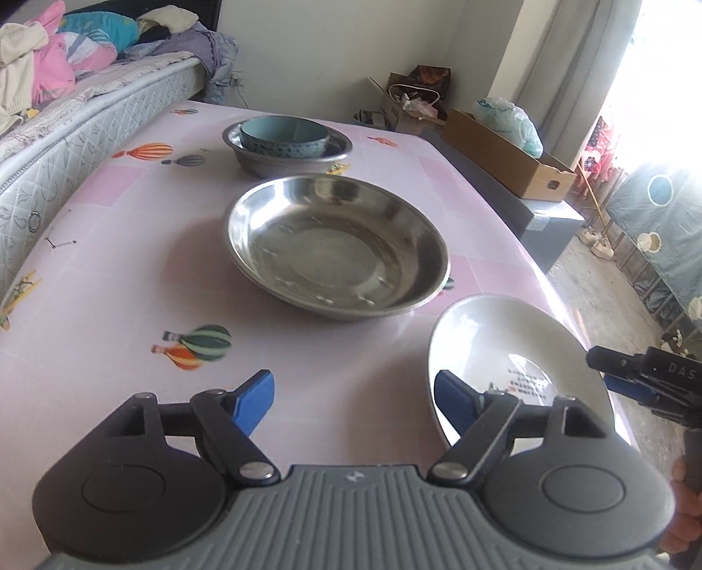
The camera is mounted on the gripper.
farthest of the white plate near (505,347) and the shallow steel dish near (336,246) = the shallow steel dish
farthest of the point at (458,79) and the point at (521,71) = the point at (458,79)
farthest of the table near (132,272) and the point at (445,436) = the table near (132,272)
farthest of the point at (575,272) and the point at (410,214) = the point at (575,272)
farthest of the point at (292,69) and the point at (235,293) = the point at (292,69)
